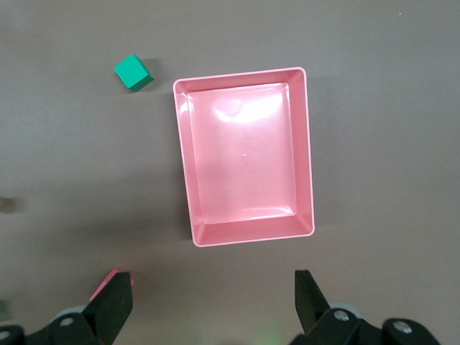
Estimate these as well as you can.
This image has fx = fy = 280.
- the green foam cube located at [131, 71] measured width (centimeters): 5.2
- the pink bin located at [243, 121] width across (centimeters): 24.3
